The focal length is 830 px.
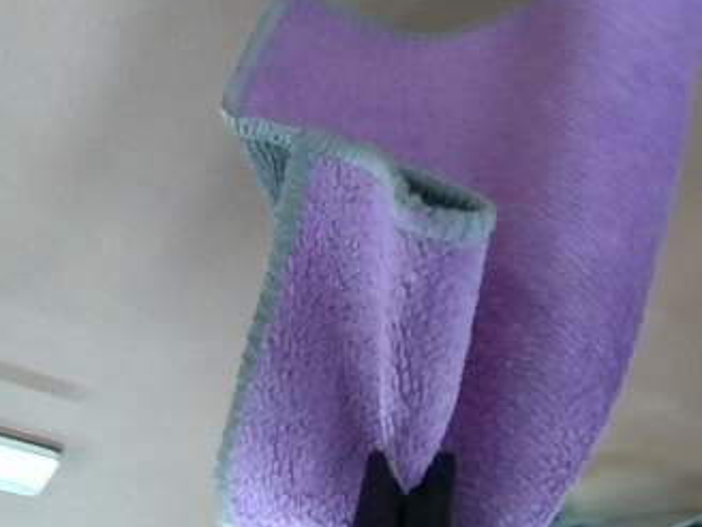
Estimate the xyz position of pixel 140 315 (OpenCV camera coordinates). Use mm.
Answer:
(-160, 39, 673)

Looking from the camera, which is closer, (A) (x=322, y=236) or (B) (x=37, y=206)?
(A) (x=322, y=236)

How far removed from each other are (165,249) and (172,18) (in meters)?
0.203

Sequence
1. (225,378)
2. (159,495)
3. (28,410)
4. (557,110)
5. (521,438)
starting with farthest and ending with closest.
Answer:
(159,495)
(28,410)
(225,378)
(557,110)
(521,438)

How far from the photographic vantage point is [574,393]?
0.157m

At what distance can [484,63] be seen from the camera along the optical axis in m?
0.202

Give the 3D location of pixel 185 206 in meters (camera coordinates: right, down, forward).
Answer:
(-0.108, -0.039, 0.567)

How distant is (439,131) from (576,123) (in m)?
0.034

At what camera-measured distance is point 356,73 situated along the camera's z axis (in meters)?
0.208

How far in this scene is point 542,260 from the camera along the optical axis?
0.162 meters

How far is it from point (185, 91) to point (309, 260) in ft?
1.189

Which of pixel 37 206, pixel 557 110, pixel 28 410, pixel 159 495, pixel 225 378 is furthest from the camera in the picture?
pixel 159 495

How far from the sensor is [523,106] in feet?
0.619

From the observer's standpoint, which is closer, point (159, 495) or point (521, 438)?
point (521, 438)

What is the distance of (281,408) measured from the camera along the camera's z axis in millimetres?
158

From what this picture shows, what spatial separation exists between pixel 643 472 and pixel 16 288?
591 millimetres

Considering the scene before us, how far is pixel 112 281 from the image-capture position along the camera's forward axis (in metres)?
0.643

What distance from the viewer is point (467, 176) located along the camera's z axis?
0.182 m

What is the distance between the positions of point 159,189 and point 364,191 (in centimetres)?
43.3

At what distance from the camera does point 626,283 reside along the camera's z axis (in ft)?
0.537

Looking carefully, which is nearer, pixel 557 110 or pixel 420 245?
pixel 420 245

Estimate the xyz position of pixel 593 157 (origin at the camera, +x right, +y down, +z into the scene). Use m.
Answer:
(0.052, -0.023, 0.173)

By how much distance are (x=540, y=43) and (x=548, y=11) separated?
1.2cm
